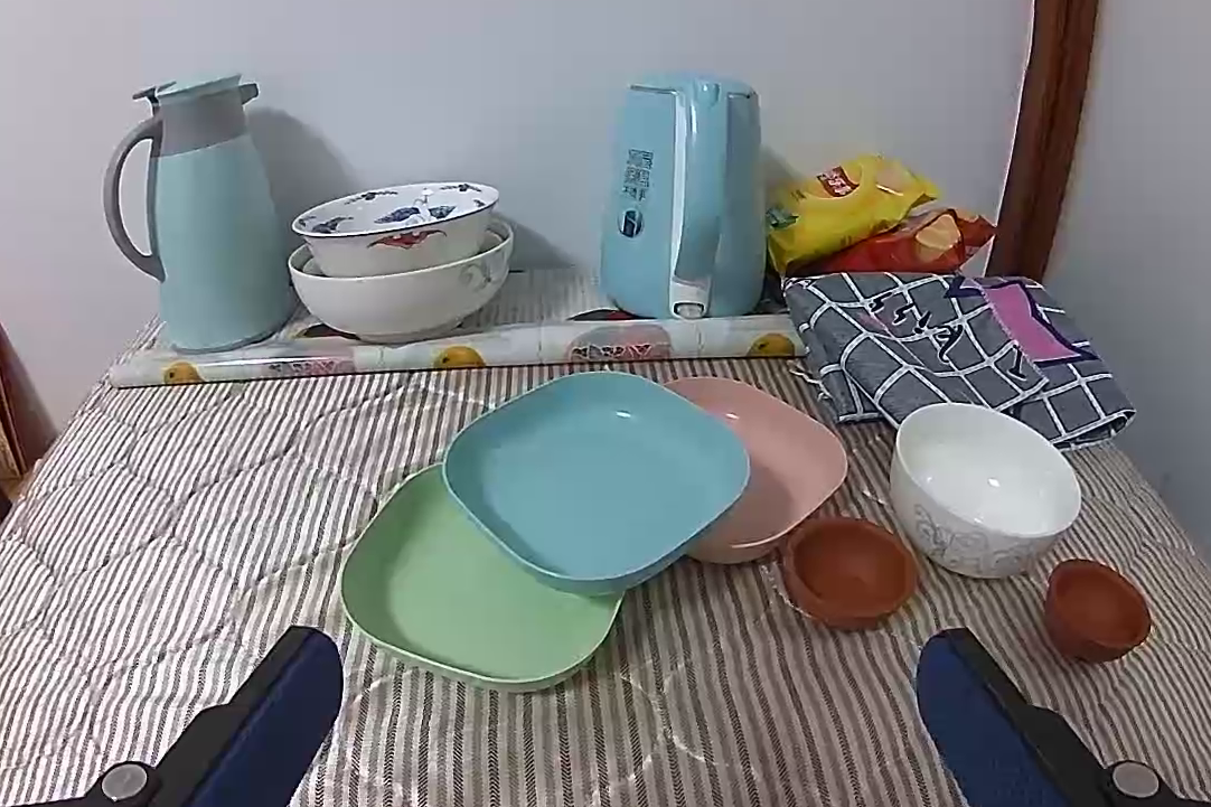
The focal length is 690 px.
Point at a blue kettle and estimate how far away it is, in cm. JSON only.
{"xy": [683, 252], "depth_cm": 49.5}
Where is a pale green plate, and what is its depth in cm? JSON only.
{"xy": [433, 590], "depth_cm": 34.9}
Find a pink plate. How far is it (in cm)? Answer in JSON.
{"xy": [795, 453], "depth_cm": 43.8}
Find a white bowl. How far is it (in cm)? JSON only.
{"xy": [980, 489], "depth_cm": 39.8}
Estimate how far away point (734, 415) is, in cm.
46.7
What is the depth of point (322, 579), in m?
0.354
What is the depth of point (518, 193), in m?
0.643
